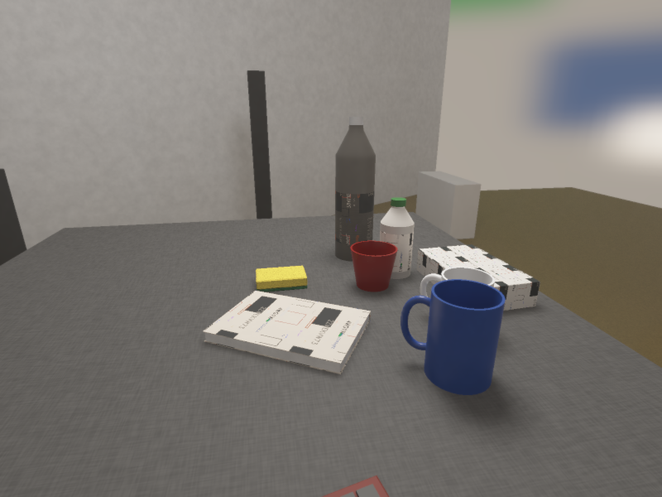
Could you tell me how far apart the cup located at (x=373, y=267) and the surface at (x=348, y=302) really are? Round it. Tell me briefly.
8 cm or so.
Which is nearer to the camera, would you say: the book located at (x=291, y=330) or the mug located at (x=459, y=334)? Tell me briefly.
The mug, it seems.
How far is the bottle located at (x=399, y=236) to the mug located at (x=459, y=334)? Round it. Tell me briefly.
Around 34 cm, point to point.
